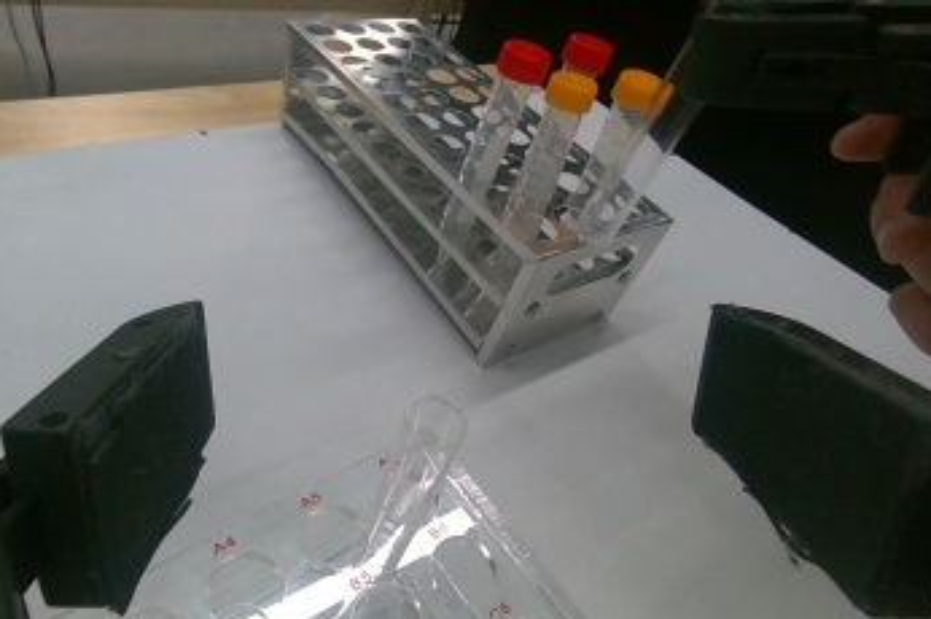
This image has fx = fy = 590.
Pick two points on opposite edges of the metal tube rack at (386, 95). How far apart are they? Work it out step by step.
Actual size ~ 25.9 cm
Edge pixels: (288, 66), (607, 314)
Size in pixels = sqrt((607 - 288)**2 + (314 - 66)**2) = 404 px
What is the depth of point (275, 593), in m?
0.134
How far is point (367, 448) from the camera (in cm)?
25.0
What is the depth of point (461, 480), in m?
0.165
